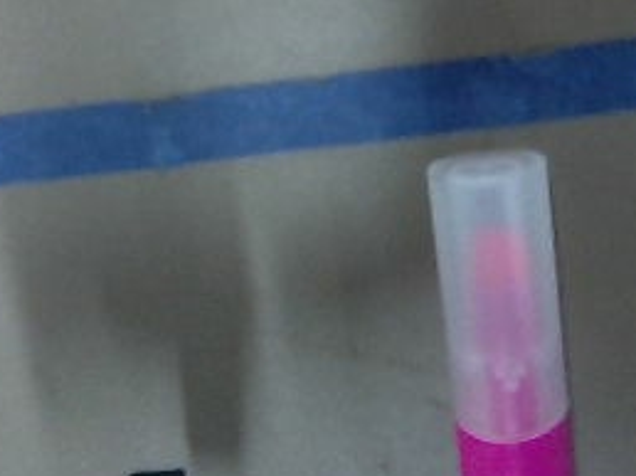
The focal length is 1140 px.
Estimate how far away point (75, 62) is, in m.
0.157
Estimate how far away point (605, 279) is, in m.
0.159
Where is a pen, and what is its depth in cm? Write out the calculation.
Pixel: (489, 198)
Edge pixels: (457, 418), (567, 407)
Size in pixels = √((567 - 457)² + (418 - 407)²) = 111 px
Physical size ≈ 1.5 cm
Distance = focal length × physical size / size in pixels = 1140 × 1.5 / 111 = 15.4 cm
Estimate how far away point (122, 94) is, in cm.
15.8
